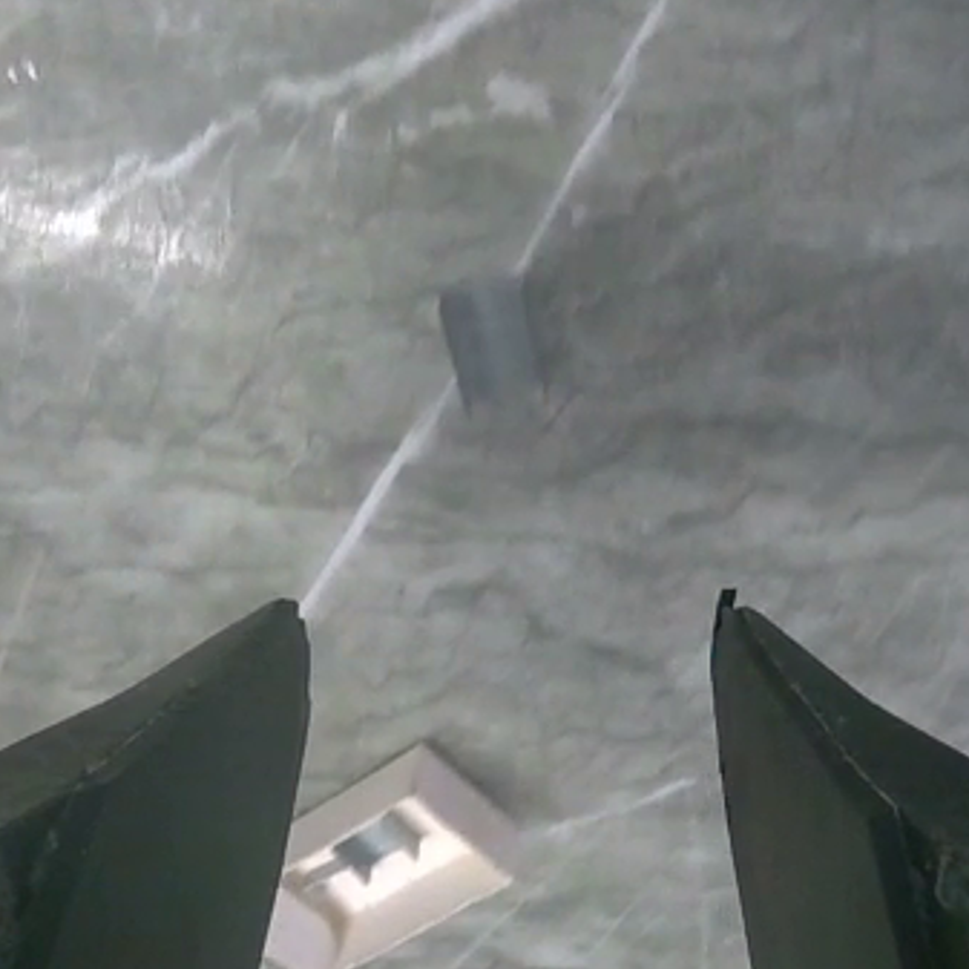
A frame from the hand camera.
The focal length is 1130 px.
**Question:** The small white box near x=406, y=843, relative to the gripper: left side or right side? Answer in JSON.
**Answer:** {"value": "left"}

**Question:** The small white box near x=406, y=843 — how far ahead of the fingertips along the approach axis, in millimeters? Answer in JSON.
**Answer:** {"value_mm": 5}

